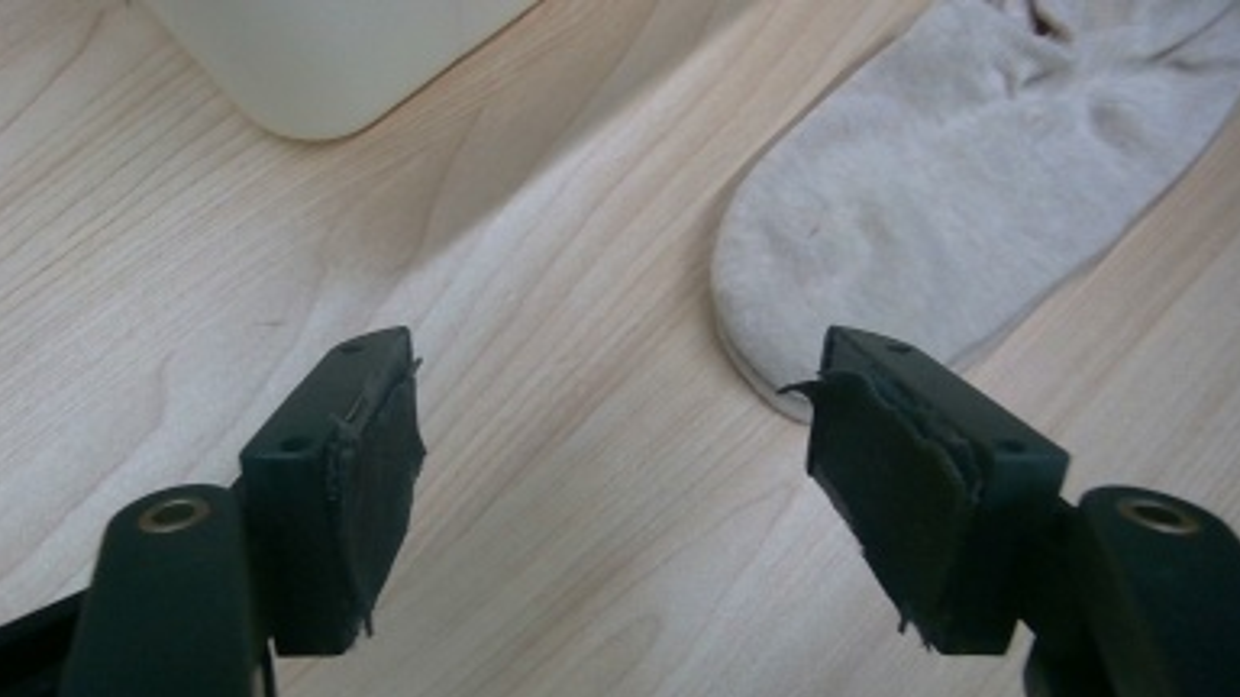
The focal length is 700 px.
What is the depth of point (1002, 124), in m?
0.209
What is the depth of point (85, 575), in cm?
16.6
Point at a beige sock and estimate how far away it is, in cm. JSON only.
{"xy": [980, 159], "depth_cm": 20.5}
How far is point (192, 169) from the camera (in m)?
0.190
